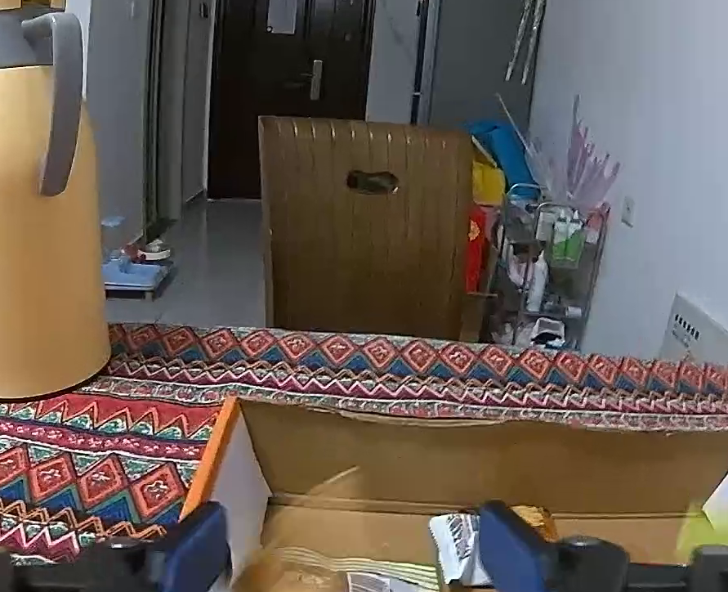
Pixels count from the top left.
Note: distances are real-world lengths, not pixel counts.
**Question:** Measure the point at column 112, row 244 to the point at column 478, row 78, straight line.
**Answer:** approx 1.97 m

**Question:** In terms of distance to the camera, which is greater: the point at column 288, row 21 or the point at column 112, row 244?
**Answer:** I think the point at column 288, row 21.

**Question:** Find the depth of the point at column 538, row 316.
**Answer:** Somewhere near 2.07 m.

**Question:** Is the point at column 175, row 82 or is the point at column 204, row 188 the farther one from the camera?
**Answer:** The point at column 204, row 188 is deeper.

**Question:** Looking at this photo, what's the depth of the point at column 478, row 78?
**Answer:** Maybe 2.81 m.

